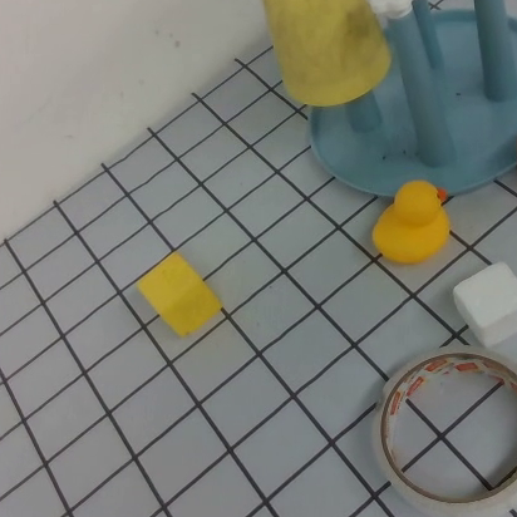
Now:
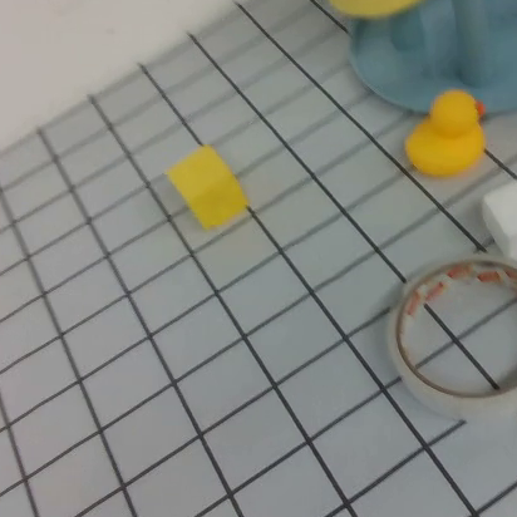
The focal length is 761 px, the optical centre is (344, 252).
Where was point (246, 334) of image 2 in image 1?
[232, 447]
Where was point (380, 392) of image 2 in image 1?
[372, 499]
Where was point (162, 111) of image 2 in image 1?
[127, 211]
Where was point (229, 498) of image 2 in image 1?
out of view
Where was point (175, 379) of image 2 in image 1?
[164, 503]
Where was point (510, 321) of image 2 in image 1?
[493, 411]
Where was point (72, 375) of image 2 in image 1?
[61, 507]
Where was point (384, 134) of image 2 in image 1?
[350, 221]
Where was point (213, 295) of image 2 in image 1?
[195, 407]
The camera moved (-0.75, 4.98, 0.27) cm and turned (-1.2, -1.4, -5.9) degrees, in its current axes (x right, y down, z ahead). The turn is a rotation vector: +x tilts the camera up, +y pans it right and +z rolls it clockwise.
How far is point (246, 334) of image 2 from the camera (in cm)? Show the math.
Match in image 1: (232, 447)
Lens distortion: small
With the camera's turn undone = (232, 447) rotated by (1.2, 1.4, 5.9) degrees = (233, 418)
Parallax in y = 418 - 334 = 84 px
Pixels from centre = 418 - 252 = 166 px
Depth = (focal length * move down - pixels from centre * move ahead) / parallax = (761 * 4.98 - 166 * 0.27) / 84 = (3789.78 - 44.82) / 84 = 3744.96 / 84 = 44.6 cm
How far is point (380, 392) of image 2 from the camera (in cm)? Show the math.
Match in image 1: (372, 499)
Lens distortion: small
With the camera's turn undone = (372, 499) rotated by (1.2, 1.4, 5.9) degrees = (366, 484)
Parallax in y = 484 - 392 = 92 px
Pixels from centre = 484 - 252 = 232 px
Depth = (focal length * move down - pixels from centre * move ahead) / parallax = (761 * 4.98 - 232 * 0.27) / 92 = (3789.78 - 62.64) / 92 = 3727.14 / 92 = 40.5 cm
